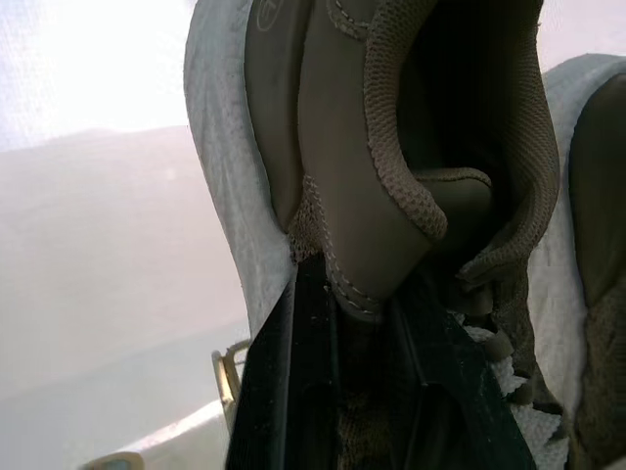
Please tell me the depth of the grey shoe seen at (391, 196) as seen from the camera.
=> 5.9 cm.
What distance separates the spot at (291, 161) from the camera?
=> 9.0 cm.
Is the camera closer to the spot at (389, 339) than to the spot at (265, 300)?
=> Yes.
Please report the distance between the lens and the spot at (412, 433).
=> 6.4 cm.
